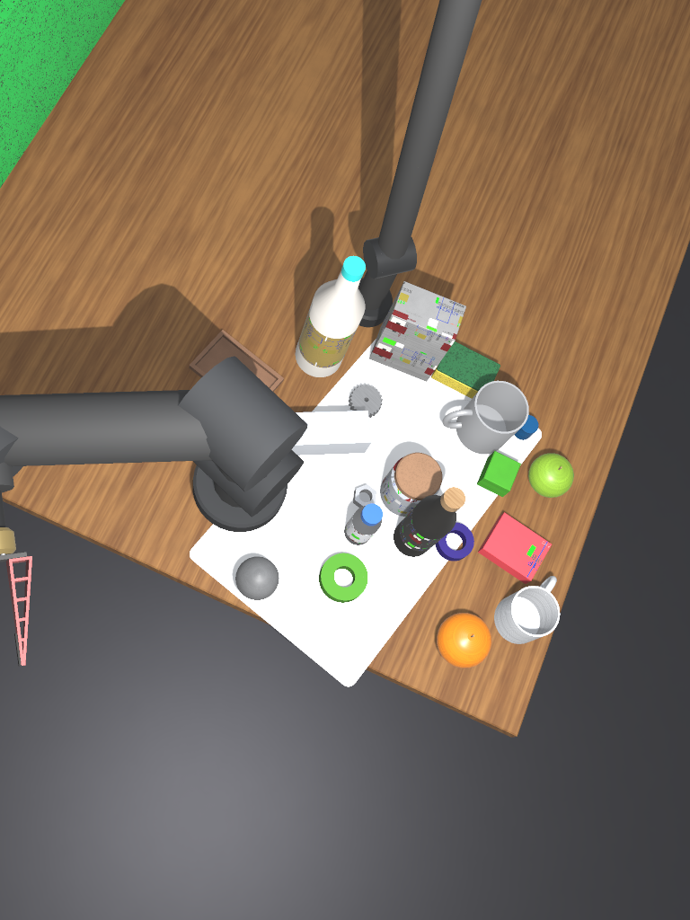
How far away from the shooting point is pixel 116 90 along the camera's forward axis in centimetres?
173.1

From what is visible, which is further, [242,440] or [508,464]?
[508,464]

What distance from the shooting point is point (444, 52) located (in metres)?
1.164

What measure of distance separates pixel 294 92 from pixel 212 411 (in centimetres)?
87.9

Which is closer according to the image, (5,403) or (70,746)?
(5,403)

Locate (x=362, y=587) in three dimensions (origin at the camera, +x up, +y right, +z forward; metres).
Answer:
(-0.189, 0.026, 1.530)

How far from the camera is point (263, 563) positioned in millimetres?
1474

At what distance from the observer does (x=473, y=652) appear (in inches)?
58.24

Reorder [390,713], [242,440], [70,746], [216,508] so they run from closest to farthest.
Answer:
[242,440]
[216,508]
[70,746]
[390,713]

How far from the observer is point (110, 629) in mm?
2329

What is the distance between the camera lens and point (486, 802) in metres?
2.366

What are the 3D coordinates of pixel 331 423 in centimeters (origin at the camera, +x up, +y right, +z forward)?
(5.5, -2.1, 156.3)

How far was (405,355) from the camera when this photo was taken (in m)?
1.613

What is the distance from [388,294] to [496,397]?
0.242 metres

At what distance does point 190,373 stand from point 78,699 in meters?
1.004

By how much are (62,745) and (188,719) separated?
274 millimetres

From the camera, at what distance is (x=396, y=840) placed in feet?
7.561
